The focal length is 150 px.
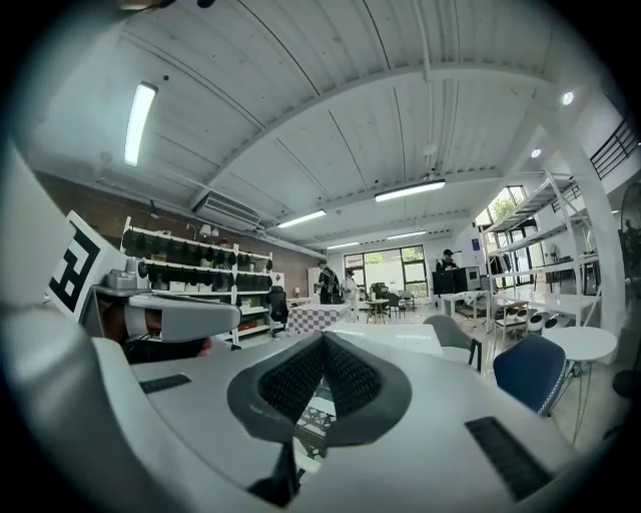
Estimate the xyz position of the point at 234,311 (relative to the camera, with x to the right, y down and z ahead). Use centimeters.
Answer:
(-8.6, 5.3, 13.0)

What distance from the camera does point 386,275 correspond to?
4.693 meters

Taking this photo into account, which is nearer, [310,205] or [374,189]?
[374,189]

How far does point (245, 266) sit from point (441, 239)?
5884 millimetres

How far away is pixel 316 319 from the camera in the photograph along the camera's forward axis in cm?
202.2

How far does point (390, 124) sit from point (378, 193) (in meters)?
1.128

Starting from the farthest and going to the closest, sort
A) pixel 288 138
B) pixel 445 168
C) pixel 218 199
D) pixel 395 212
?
pixel 395 212, pixel 218 199, pixel 445 168, pixel 288 138

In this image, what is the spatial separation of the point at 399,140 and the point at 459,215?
11.058ft

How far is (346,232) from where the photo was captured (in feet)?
16.101

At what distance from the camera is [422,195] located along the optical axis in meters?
2.888

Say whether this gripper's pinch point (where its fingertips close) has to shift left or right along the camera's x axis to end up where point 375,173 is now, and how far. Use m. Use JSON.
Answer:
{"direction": "right", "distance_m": 0.900}

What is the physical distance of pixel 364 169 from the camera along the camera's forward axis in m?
2.268

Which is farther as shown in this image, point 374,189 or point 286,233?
point 286,233

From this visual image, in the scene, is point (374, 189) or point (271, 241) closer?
point (374, 189)

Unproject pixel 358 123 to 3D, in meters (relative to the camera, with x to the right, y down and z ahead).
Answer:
(0.422, -1.617, 1.463)

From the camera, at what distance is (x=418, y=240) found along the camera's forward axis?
14.816 ft

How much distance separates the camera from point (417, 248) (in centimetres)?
450.2

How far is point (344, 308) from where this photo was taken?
2116 millimetres

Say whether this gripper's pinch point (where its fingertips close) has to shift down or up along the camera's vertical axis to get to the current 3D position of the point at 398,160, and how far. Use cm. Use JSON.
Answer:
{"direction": "up", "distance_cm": 157.2}

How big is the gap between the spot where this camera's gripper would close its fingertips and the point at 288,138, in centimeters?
226.7

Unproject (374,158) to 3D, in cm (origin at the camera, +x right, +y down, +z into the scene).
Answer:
(77.9, -150.3, 202.1)

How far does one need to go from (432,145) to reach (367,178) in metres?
1.248

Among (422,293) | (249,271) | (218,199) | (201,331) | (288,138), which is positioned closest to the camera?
(201,331)

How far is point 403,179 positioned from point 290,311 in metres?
3.025

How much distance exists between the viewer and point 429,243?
450.7 centimetres

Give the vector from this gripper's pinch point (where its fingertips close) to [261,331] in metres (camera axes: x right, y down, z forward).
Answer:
(-1.490, 1.769, 3.205)

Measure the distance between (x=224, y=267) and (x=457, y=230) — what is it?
22.068 ft
